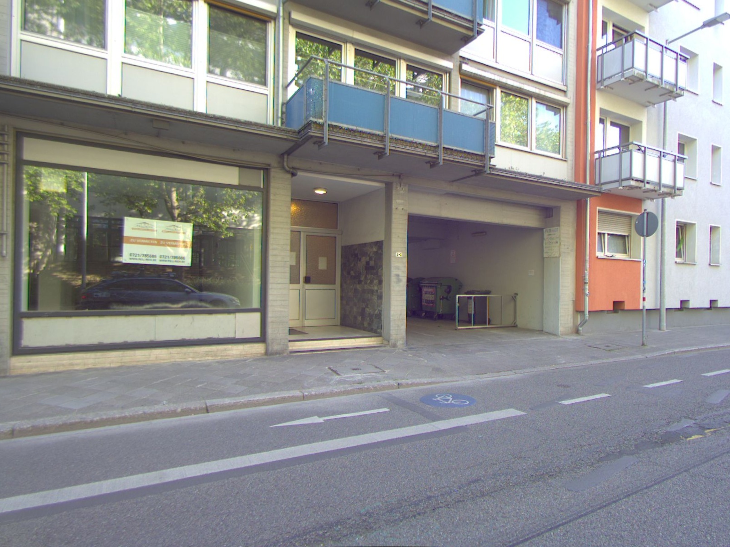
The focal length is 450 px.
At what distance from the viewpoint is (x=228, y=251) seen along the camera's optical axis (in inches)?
435

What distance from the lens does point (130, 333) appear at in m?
7.39

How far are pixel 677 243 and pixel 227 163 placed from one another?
15.0 m

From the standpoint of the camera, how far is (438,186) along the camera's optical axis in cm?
1020

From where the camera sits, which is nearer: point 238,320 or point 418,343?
point 238,320

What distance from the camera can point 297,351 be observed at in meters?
8.41

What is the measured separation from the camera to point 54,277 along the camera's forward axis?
11.2 meters

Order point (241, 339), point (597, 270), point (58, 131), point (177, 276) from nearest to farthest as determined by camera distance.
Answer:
1. point (58, 131)
2. point (241, 339)
3. point (597, 270)
4. point (177, 276)

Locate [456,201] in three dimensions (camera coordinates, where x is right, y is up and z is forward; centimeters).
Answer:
(224, 169, 1089)

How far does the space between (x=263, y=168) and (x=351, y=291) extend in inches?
146

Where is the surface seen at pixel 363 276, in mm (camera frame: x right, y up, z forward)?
(-31, -56, 10424)

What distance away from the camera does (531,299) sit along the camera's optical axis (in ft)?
42.0

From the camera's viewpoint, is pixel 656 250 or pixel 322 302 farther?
pixel 656 250

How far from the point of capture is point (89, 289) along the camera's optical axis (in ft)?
62.7

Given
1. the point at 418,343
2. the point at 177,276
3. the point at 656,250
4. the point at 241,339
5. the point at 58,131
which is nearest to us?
the point at 58,131

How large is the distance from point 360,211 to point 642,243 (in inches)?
356

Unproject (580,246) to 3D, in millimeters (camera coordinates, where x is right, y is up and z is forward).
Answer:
(5864, 702, 11952)

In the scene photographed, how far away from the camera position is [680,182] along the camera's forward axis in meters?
14.3

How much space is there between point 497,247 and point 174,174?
9.76 m

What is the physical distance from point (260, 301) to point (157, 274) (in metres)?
14.0

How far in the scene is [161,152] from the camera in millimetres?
7573

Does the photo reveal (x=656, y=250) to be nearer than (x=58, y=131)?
No

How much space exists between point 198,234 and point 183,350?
9591mm
